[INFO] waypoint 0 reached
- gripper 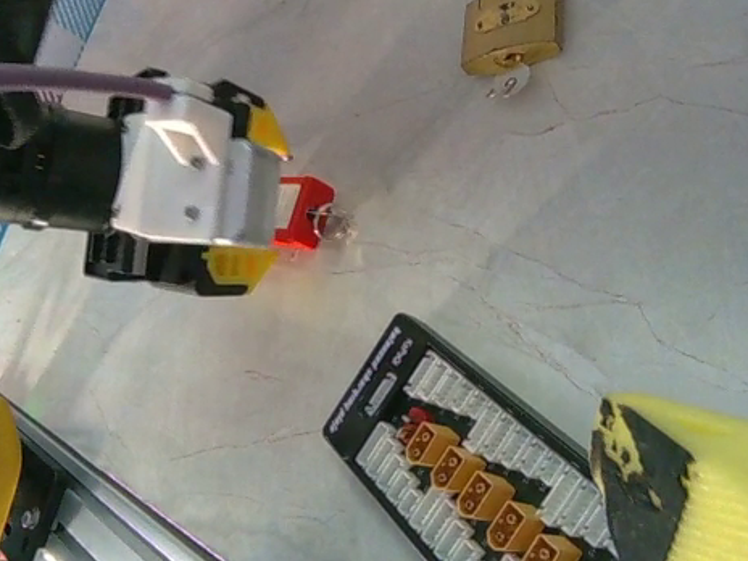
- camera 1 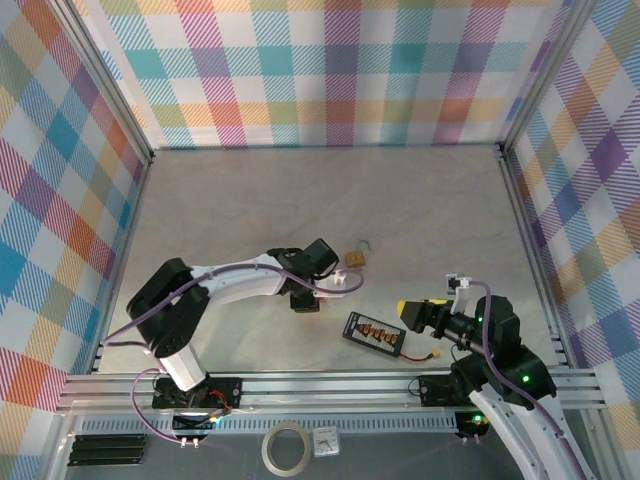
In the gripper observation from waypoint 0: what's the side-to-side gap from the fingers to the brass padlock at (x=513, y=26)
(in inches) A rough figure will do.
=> right by 4 inches
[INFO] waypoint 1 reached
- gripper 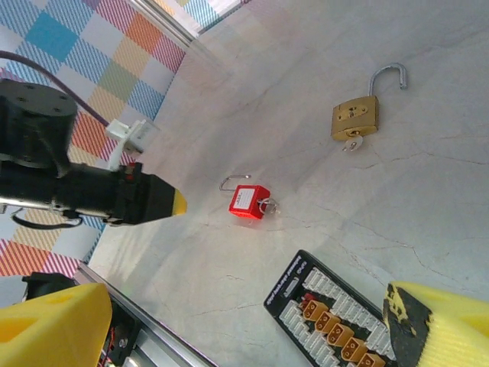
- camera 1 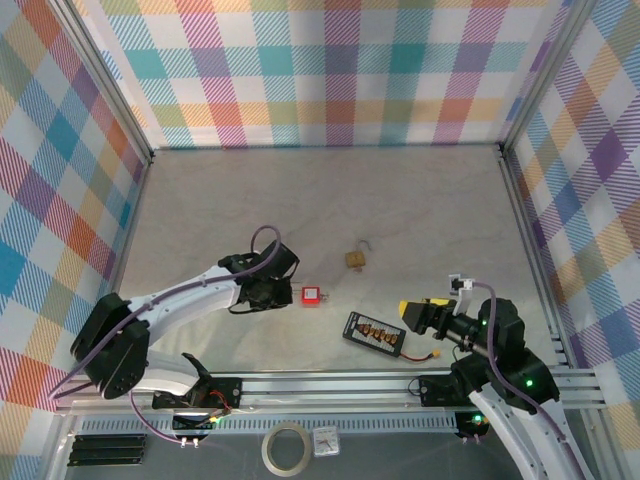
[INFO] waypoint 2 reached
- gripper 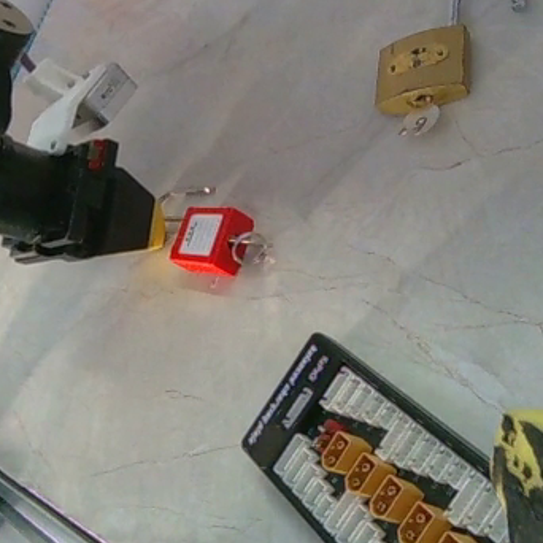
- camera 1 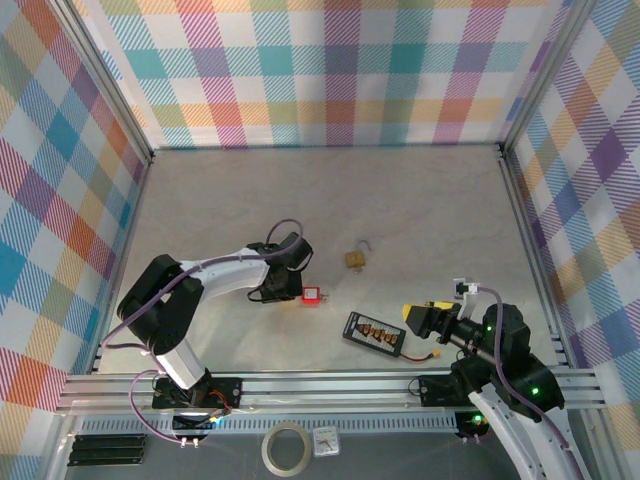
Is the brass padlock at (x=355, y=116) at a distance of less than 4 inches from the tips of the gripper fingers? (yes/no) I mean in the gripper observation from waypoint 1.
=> no
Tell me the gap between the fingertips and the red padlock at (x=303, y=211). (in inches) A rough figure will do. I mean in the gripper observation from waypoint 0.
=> 10 inches
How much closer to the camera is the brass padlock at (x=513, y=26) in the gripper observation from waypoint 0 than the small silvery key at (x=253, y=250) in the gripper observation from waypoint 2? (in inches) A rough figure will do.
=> 3 inches
